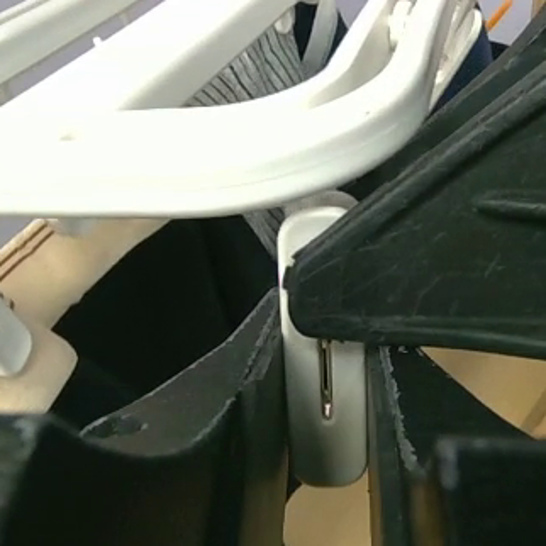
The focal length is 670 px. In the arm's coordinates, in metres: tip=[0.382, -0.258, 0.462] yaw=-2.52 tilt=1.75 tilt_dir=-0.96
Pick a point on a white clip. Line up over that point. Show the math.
White clip: at (323, 372)
Spot straight below the gripper: (334, 306)
Error right in the picture ≈ 0.000 m
Error up in the picture ≈ -0.029 m
Picture right, in the arm's axes = (cos(yaw), sin(yaw)) = (cos(-2.52), sin(-2.52)) = (-0.813, -0.582)
Picture up, in the arm's axes = (-sin(yaw), cos(yaw)) = (0.582, -0.813)
Move = error right × picture right + error up × picture up = 0.000 × (-0.813, -0.582) + (-0.029) × (0.582, -0.813) = (-0.017, 0.024) m
Target = tip + move = (0.382, -0.258) + (-0.017, 0.024) = (0.365, -0.234) m
Length of the move = √((-0.017)² + 0.024²) = 0.029 m
Lined up to begin with (within 0.02 m)? 0.029 ≥ 0.02, so no
